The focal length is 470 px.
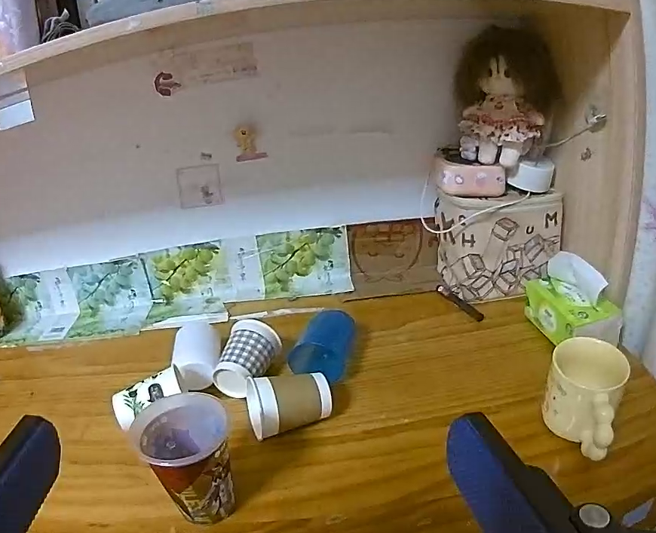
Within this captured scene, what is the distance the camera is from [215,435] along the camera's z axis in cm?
37.2

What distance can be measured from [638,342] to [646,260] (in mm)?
124

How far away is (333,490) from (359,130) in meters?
0.549

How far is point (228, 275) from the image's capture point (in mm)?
822

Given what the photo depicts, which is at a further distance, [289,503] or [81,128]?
[81,128]

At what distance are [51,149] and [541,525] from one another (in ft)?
2.771

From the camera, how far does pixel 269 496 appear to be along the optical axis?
0.421m

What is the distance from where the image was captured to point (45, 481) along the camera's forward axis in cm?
8.9

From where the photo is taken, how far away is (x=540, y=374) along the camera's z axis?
1.812 feet

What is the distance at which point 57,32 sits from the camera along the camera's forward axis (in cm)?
42.1

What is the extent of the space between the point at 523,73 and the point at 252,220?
1.669ft

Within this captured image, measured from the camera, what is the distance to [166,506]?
15.99 inches

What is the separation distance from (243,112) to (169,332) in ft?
1.246

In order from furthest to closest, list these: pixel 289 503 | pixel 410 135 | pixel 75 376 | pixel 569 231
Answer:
1. pixel 410 135
2. pixel 569 231
3. pixel 75 376
4. pixel 289 503

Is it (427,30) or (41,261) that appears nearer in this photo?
(427,30)

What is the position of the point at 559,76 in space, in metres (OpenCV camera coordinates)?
(0.371, -0.293, 0.620)

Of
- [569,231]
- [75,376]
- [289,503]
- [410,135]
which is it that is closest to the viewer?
[289,503]

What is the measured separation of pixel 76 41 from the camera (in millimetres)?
373

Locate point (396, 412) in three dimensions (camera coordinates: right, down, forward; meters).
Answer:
(0.083, 0.168, 0.521)

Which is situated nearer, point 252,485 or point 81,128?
point 252,485

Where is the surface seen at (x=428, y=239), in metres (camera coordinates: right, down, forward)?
(0.183, -0.049, 0.832)

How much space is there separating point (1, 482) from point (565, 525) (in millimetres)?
115

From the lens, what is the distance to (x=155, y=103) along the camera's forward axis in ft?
2.258
